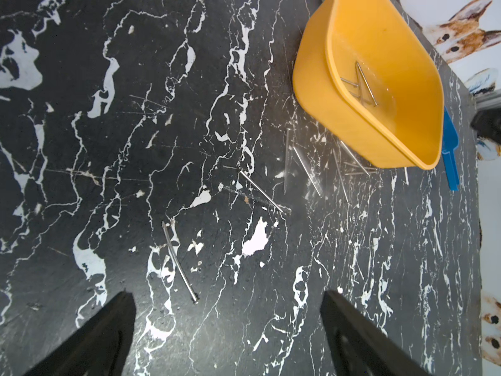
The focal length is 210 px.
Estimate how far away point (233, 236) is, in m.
0.209
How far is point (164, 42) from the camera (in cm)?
19.5
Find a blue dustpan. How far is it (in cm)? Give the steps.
Position in the image: (450, 135)
Opposite edges: (449, 115), (451, 190)
Apparent size = sqrt((451 - 449)^2 + (190 - 115)^2) = 75 px
Actual size: about 14.9 cm
Distance = focal length * actual size / apparent size = 210 * 14.9 / 75 = 41.7 cm
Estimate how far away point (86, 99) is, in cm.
16.3
